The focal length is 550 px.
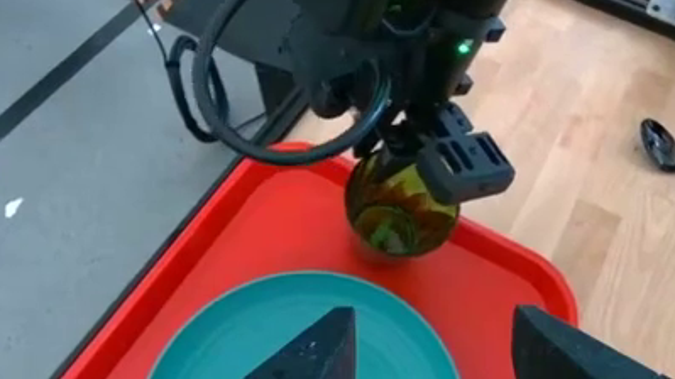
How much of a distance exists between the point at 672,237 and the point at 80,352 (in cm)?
54.6

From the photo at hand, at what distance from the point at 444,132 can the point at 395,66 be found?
5.0 centimetres

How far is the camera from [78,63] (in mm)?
1768

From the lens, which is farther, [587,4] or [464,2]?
[587,4]

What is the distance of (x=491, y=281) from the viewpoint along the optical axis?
49.1 cm

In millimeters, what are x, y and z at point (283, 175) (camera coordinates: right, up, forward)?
(-53, 13, 560)

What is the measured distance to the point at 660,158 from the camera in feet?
1.778

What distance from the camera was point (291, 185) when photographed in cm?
55.4

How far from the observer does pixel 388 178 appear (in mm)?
393

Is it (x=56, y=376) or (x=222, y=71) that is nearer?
(x=56, y=376)

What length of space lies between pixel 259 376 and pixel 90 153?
1669mm

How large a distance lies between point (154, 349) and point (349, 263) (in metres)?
0.181

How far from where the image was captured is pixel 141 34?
1809mm

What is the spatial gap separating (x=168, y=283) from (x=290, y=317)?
4.47 inches

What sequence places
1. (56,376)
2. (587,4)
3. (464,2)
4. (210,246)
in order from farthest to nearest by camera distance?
(587,4)
(210,246)
(56,376)
(464,2)

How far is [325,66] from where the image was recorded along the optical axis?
28.7 centimetres

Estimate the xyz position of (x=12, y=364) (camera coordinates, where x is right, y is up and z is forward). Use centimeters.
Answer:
(-74.3, -40.5, 129.9)

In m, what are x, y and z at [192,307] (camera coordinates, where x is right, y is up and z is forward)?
(-0.126, -0.104, 0.487)

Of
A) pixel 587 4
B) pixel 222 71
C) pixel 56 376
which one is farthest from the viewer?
pixel 222 71

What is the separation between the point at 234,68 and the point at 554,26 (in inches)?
46.44

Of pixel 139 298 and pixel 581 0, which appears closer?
pixel 139 298

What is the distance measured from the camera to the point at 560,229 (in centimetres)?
52.1

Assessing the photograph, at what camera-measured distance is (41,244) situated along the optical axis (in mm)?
1458
